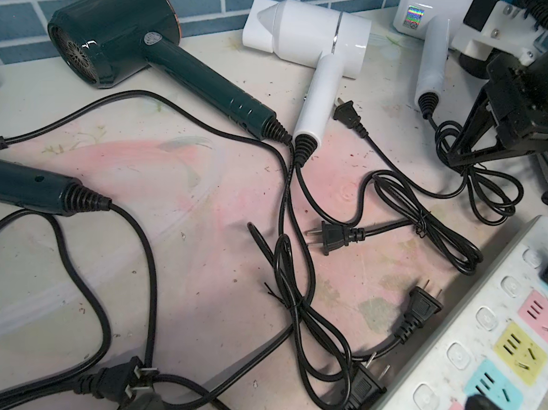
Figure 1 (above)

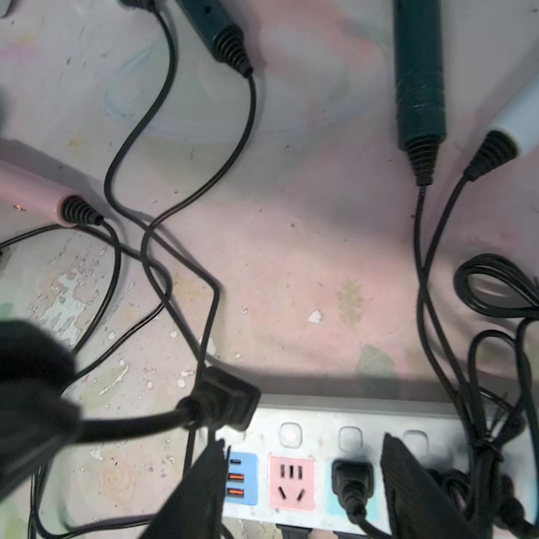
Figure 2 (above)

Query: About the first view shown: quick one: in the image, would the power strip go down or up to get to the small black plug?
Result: Up.
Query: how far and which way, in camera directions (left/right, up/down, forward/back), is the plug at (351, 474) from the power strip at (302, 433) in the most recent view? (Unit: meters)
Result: 0.031 metres to the right, 0.016 metres down and 0.018 metres back.
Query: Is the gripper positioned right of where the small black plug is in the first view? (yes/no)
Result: No.
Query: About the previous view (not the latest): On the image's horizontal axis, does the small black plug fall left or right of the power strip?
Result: Left.
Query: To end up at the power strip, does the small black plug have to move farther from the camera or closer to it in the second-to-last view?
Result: Closer.
